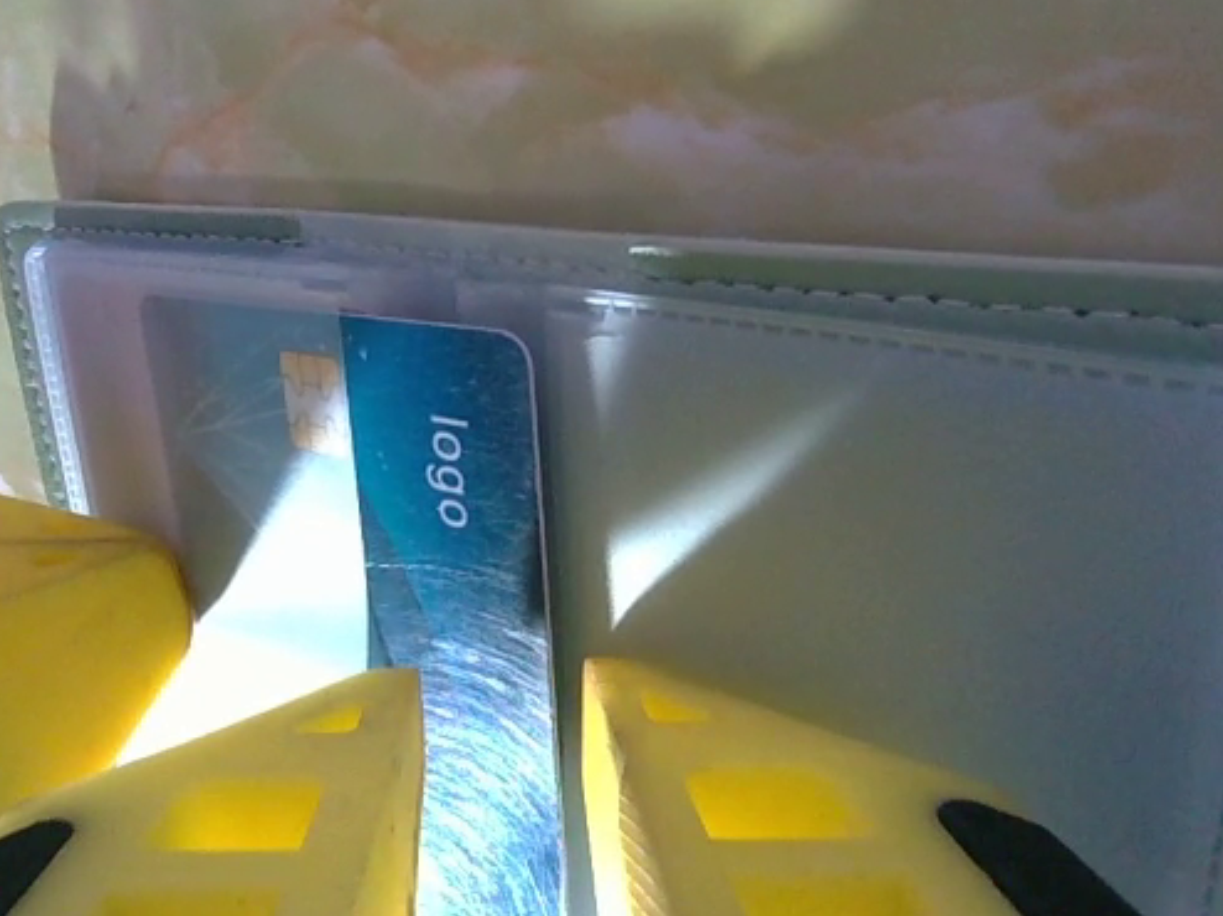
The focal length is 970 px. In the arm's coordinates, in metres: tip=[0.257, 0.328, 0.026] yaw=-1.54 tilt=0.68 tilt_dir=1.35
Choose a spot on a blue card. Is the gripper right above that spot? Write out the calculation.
Blue card: at (429, 456)
Going straight down, the gripper lands at: (529, 687)
Gap right in the picture ≈ -0.010 m
Gap up in the picture ≈ 0.023 m
Picture right, in the arm's axes = (cos(yaw), sin(yaw)) = (cos(-1.54), sin(-1.54)) = (0.031, -1.000)
Picture up, in the arm's axes = (-sin(yaw), cos(yaw)) = (1.000, 0.031)
Move = gap right × picture right + gap up × picture up = -0.010 × (0.031, -1.000) + 0.023 × (1.000, 0.031) = (0.023, 0.011) m
New position = tip + move = (0.257, 0.328) + (0.023, 0.011) = (0.280, 0.339) m
Length of the move = √(0.023² + 0.011²) = 0.025 m
Lined up (within 0.02 m)? 0.025 ≥ 0.02, so no
